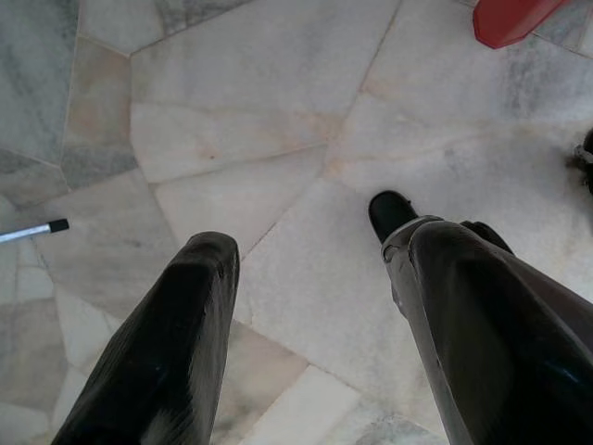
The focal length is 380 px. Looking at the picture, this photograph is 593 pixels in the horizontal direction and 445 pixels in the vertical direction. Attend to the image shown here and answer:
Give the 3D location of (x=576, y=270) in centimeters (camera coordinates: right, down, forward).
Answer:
(43.5, 7.5, 59.7)

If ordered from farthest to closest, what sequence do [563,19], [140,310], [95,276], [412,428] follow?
[95,276] > [412,428] > [563,19] > [140,310]

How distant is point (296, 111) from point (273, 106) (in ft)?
0.13

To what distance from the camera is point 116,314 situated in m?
0.75

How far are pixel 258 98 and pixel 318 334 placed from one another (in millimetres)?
418

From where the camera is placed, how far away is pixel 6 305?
81.8 centimetres

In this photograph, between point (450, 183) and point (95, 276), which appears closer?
point (450, 183)

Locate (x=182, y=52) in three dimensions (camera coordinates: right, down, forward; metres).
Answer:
(-0.202, -0.288, 0.638)

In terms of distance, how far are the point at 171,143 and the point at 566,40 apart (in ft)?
2.10

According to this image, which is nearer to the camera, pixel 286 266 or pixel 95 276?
pixel 286 266

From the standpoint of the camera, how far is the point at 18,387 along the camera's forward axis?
0.86m

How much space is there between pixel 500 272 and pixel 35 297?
949mm

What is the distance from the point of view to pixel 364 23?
588mm

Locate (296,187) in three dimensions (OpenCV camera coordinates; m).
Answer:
(-0.007, -0.059, 0.642)

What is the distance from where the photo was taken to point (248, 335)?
0.70 m

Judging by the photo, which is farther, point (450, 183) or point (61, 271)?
point (61, 271)

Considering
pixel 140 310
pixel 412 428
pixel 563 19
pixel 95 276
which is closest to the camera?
pixel 140 310

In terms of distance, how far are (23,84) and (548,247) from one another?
96.7 cm

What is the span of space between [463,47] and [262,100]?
32.3 centimetres

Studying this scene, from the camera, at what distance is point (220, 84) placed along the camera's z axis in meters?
0.64

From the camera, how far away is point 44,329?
2.644 ft

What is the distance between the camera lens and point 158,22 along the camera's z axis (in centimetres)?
63.6

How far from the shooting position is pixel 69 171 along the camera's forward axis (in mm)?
715
